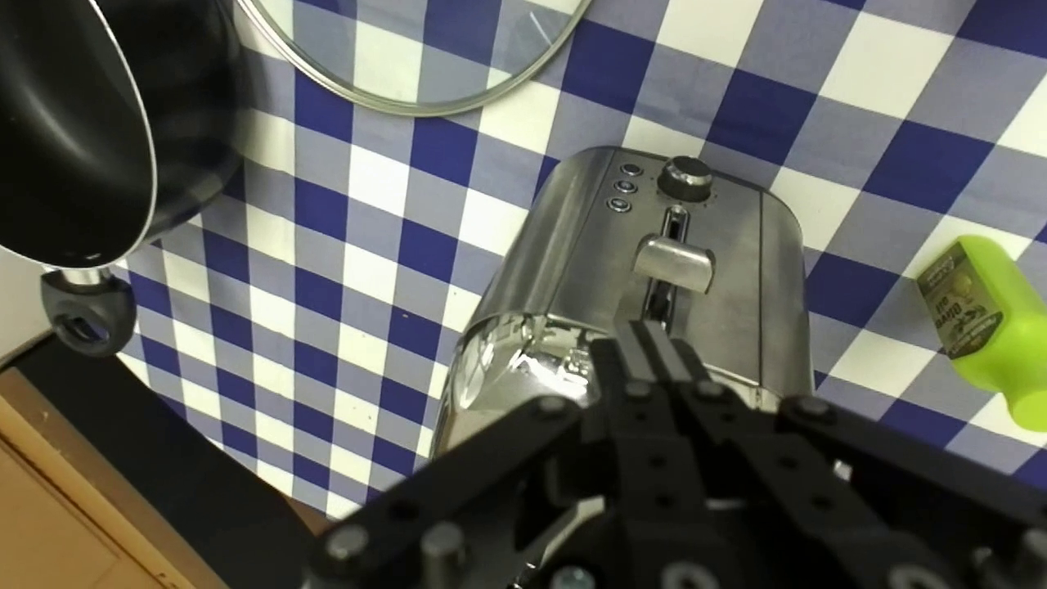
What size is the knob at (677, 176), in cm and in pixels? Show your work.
Actual span: about 2.5 cm
Endpoints: (660, 173), (710, 183)
Apparent span = sqrt((710 - 660)^2 + (183 - 173)^2) = 51 px
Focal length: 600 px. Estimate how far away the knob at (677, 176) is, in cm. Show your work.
Depth = focal length * actual span / apparent span = 600 * 2.5 / 51 = 29.4 cm
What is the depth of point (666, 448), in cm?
10.1
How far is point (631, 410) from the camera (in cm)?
12.1
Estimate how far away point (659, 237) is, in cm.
22.7
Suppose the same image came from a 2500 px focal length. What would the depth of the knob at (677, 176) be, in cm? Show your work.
Depth = focal length * actual span / apparent span = 2500 * 2.5 / 51 = 122.5 cm
